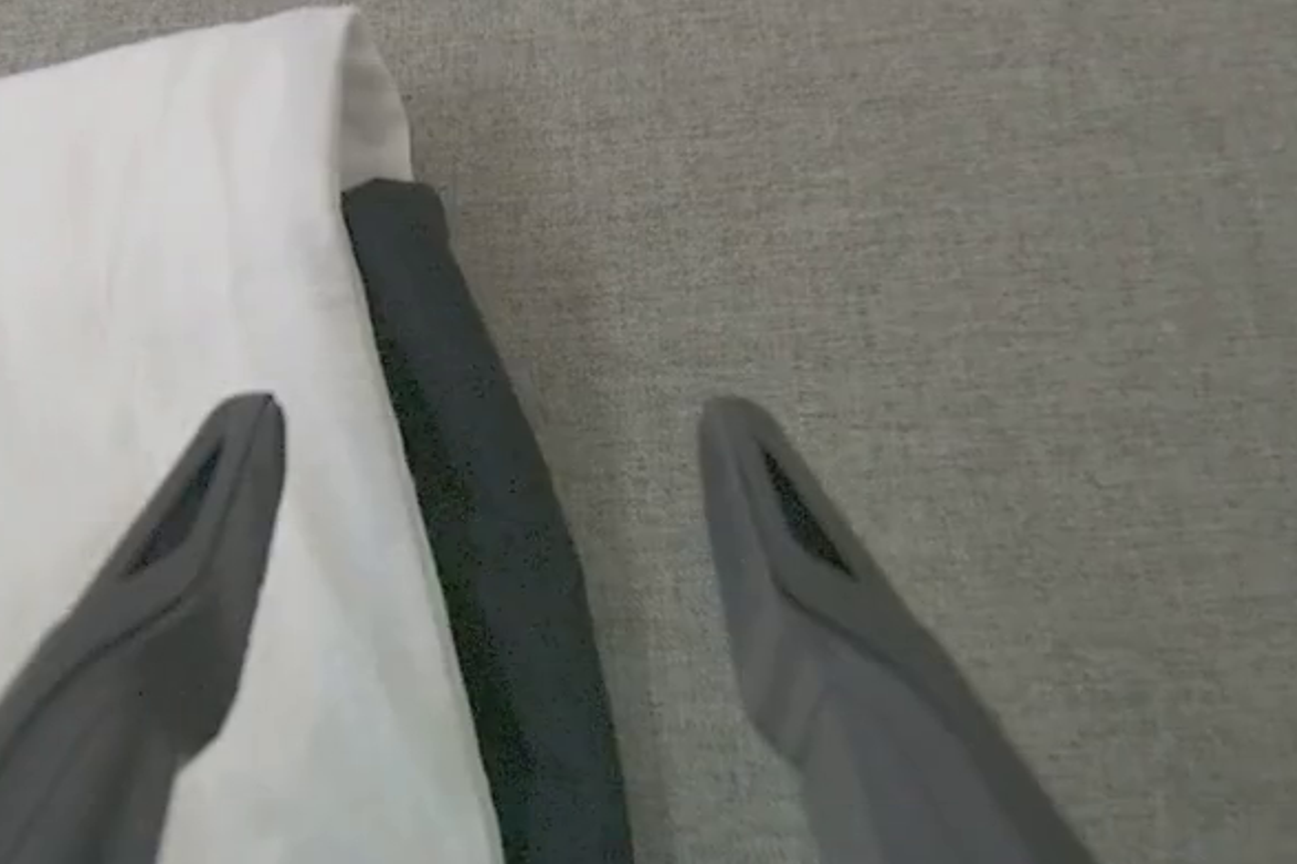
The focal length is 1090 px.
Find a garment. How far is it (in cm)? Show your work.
Pixel: (504, 553)
Opposite edges: (456, 643), (588, 612)
Apparent span = sqrt((588 - 456)^2 + (643 - 612)^2) = 136 px
True span: about 1.9 cm
Distance = focal length * true span / apparent span = 1090 * 1.9 / 136 = 15.2 cm
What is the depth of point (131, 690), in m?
0.075
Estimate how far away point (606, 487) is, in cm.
17.6
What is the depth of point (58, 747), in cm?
6.9
